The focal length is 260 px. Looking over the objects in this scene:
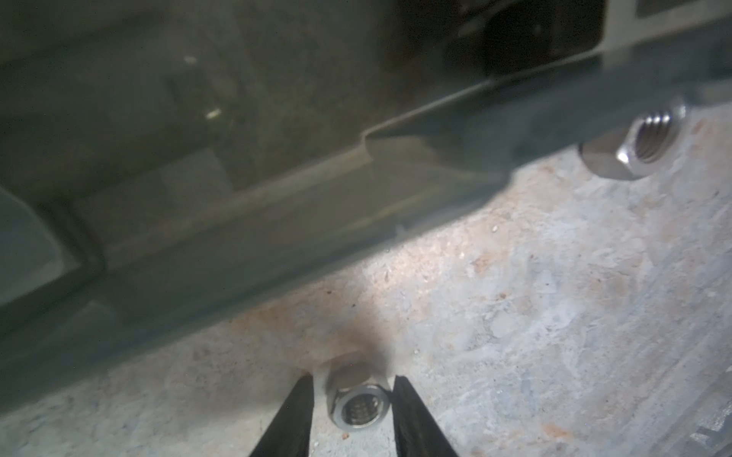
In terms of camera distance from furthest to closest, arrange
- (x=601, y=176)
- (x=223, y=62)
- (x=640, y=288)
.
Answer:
(x=640, y=288), (x=601, y=176), (x=223, y=62)

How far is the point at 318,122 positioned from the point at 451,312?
0.080 meters

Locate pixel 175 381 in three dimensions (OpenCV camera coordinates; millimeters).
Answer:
(-59, 43, 85)

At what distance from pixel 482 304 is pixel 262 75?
0.104 metres

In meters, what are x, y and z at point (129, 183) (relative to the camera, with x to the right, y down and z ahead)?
(-0.055, -0.014, 0.063)

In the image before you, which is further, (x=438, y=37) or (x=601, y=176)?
(x=601, y=176)

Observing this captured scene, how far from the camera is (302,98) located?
65mm

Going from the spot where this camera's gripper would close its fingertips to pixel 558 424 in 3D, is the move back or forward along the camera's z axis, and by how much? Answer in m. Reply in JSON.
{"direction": "forward", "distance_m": 0.048}

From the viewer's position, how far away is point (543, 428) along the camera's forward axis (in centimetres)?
14.1

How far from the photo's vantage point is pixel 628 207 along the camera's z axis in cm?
10.2

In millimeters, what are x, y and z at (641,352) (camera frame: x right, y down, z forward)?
(154, 54, 136)

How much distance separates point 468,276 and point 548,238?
35 millimetres

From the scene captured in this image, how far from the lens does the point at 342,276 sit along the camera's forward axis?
0.279 feet

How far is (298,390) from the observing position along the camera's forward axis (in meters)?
0.084

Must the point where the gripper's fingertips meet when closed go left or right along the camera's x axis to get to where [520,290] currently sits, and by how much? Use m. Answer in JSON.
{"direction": "right", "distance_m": 0.069}

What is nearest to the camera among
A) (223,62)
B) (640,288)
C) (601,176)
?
(223,62)

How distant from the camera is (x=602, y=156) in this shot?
0.083 m

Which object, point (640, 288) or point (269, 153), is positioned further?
point (640, 288)

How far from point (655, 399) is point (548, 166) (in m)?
0.177

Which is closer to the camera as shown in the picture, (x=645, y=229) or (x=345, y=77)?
(x=345, y=77)

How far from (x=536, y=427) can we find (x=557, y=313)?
7.0 cm

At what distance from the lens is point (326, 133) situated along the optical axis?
68 millimetres

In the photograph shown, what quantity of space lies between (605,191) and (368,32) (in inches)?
4.04

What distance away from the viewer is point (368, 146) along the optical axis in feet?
0.236

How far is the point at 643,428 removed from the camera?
16.5 cm

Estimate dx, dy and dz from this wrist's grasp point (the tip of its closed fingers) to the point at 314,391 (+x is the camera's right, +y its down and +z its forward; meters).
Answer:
(-0.014, 0.002, 0.004)

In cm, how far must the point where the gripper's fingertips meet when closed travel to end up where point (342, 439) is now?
3.2
